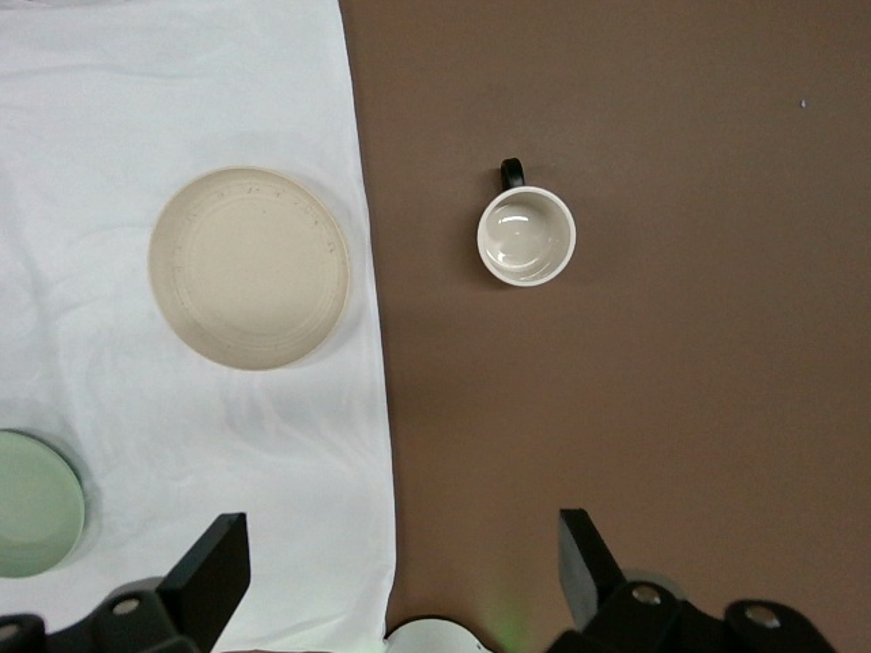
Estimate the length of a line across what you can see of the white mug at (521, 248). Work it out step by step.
Physical size ≈ 10.7 cm
Opposite edges: (509, 282), (544, 189)
Size in pixels = √((544 − 509)² + (282 − 189)²) = 99 px
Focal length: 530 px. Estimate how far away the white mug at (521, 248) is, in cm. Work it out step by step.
Depth = focal length × physical size / size in pixels = 530 × 10.7 / 99 = 57.3 cm
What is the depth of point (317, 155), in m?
0.580
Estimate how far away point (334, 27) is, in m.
0.554
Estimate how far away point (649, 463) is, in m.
0.639
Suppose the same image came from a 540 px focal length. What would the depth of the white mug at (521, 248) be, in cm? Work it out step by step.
Depth = focal length × physical size / size in pixels = 540 × 10.7 / 99 = 58.4 cm
